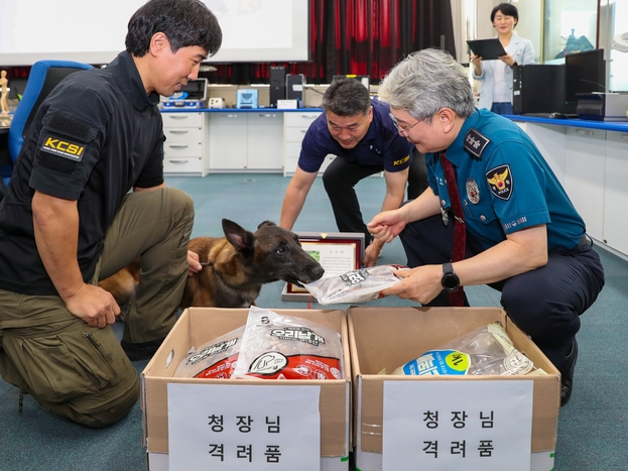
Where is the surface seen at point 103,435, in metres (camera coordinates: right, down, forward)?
(-0.55, 0.52, 1.57)

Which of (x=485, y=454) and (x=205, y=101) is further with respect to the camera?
(x=205, y=101)

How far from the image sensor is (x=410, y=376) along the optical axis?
3.59 ft

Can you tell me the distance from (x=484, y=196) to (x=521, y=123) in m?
3.46

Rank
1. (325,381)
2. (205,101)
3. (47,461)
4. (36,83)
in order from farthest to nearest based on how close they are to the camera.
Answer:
(205,101)
(36,83)
(47,461)
(325,381)

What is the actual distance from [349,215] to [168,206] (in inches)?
65.9

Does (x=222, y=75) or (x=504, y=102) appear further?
(x=222, y=75)

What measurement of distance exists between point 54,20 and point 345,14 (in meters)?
3.95

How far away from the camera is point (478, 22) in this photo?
7.62m

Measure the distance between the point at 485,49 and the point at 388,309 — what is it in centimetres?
395

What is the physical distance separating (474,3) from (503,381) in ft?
24.8

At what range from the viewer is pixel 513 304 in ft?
4.87

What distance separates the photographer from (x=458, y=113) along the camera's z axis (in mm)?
1504

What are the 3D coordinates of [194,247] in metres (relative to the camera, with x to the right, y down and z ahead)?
(-0.48, 0.05, 2.40)

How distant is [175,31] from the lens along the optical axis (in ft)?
4.86

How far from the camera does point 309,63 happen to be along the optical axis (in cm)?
856

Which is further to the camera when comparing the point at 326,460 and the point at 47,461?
the point at 47,461

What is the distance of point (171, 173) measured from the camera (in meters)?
7.58

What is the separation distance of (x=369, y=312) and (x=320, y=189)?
4.90 metres

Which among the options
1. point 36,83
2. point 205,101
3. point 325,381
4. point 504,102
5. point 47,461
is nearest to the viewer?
point 325,381

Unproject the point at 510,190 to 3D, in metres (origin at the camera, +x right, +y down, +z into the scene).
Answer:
(0.46, -0.11, 1.42)

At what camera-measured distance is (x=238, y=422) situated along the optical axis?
42.8 inches

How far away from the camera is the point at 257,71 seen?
28.7 feet
